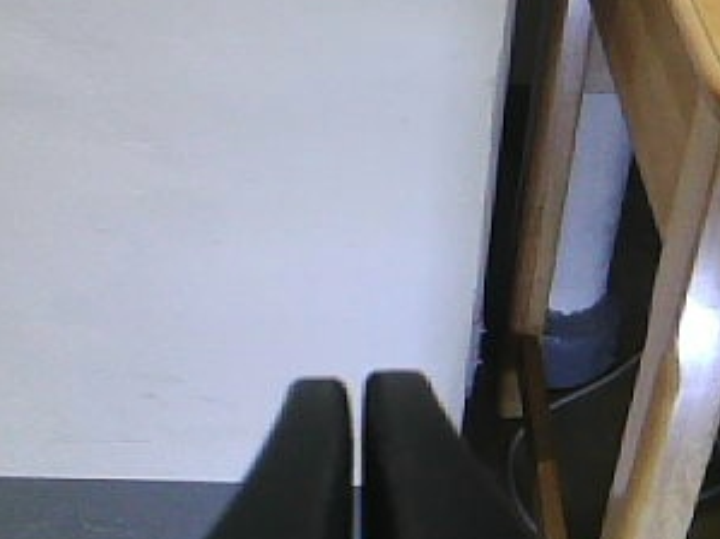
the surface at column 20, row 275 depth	98 centimeters
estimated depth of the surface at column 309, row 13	82 centimeters
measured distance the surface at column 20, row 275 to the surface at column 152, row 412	19 centimeters
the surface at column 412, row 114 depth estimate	87 centimeters
